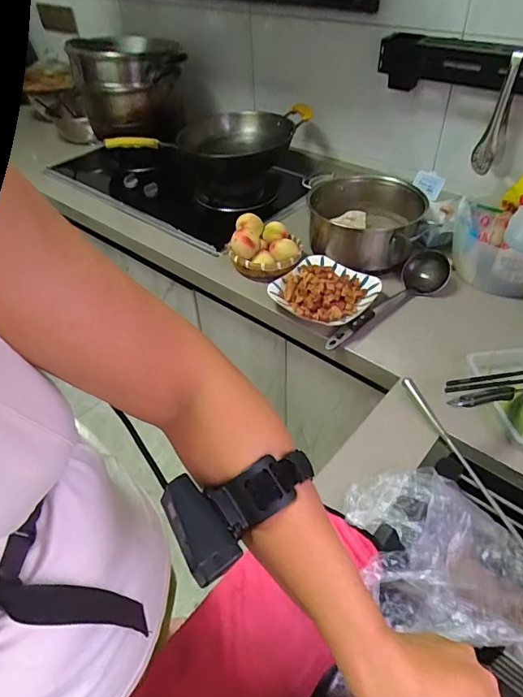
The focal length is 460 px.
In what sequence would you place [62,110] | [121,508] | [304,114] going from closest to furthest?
[121,508]
[304,114]
[62,110]

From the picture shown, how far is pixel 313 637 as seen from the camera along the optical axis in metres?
0.506

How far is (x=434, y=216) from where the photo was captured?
40.10 inches

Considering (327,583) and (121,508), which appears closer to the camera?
(327,583)

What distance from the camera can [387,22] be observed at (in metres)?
1.069

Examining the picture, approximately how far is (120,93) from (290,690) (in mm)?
1377

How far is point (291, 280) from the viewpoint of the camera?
92.5cm

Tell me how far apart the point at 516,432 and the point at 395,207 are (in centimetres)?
61.7

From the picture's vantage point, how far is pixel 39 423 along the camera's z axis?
29.6cm

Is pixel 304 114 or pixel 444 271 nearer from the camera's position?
pixel 444 271

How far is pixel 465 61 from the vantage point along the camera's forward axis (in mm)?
954

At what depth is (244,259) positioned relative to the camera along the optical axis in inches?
38.04

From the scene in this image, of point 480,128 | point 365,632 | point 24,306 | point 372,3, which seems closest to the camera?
point 24,306

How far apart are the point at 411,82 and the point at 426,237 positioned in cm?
35.1

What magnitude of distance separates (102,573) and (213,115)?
1270mm

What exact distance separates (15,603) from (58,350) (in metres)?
0.166

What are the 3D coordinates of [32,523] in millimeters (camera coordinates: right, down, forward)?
(-164, 125, 328)

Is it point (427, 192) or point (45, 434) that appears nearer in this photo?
point (45, 434)

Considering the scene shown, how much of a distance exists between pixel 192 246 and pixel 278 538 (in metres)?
0.892

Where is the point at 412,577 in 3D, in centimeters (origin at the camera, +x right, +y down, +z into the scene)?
(17.9, 27.1, 54.1)

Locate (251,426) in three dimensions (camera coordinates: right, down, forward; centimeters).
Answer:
(-0.7, 5.6, 33.5)

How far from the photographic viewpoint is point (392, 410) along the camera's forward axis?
774 millimetres

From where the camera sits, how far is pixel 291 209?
1.227 metres
